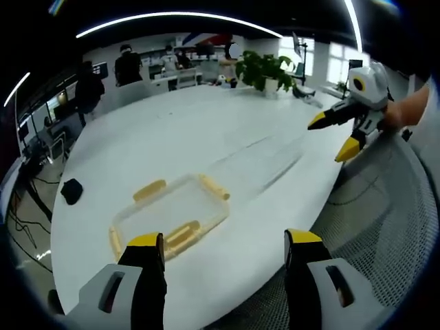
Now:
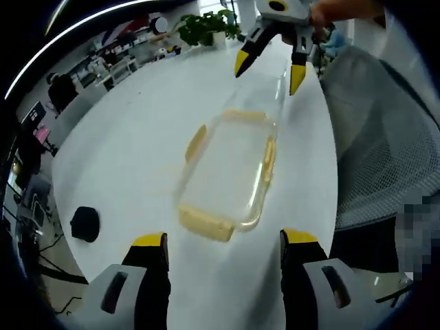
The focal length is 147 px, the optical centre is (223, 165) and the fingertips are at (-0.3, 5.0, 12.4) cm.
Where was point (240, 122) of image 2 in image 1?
[202, 191]
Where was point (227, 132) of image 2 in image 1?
[183, 194]
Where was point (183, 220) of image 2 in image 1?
[110, 234]
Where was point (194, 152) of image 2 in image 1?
[145, 196]
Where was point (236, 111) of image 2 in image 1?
[205, 179]
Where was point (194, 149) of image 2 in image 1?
[146, 194]
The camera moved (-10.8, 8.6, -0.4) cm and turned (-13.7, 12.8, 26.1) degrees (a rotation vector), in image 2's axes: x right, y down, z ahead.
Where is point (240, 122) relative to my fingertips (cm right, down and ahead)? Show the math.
In image 1: (202, 191)
Lens distortion: small
With the camera's turn undone = (202, 191) rotated by (13.7, -12.8, -26.1) degrees = (175, 171)
Shift in x = 175 - 240 = -65 px
Pixels from centre = 175 - 223 = -48 px
Depth = (focal length * move right - pixels from centre * move ahead) / shift = (147 * (-10.8) - (-48) * (-0.4)) / (-65) = (-1587.6 - 19.2) / (-65) = -1606.8 / (-65) = 24.7 cm
Right of the camera: about 3.0 cm
Down from the camera: about -7.5 cm
Offset = (right, down, depth) - fingertips = (3.0, -7.5, 24.7) - (-0.3, 5.0, 12.4) = (3.3, -12.5, 12.3) cm
If I closed now, would that point be between the fingertips? no
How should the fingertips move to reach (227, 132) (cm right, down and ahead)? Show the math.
In image 1: (183, 194)
Lens distortion: small
With the camera's turn undone = (183, 194) rotated by (13.7, -12.8, -26.1) degrees = (158, 183)
Shift in x = 158 - 227 = -69 px
Pixels from centre = 158 - 223 = -65 px
Depth = (focal length * move right - pixels from centre * move ahead) / shift = (147 * (-10.8) - (-65) * (-0.4)) / (-69) = (-1587.6 - 26) / (-69) = -1613.6 / (-69) = 23.4 cm
Right of the camera: about 0.5 cm
Down from the camera: about -5.4 cm
Offset = (right, down, depth) - fingertips = (0.5, -5.4, 23.4) - (-0.3, 5.0, 12.4) = (0.8, -10.4, 11.0) cm
If I closed now, would that point be between the fingertips? no
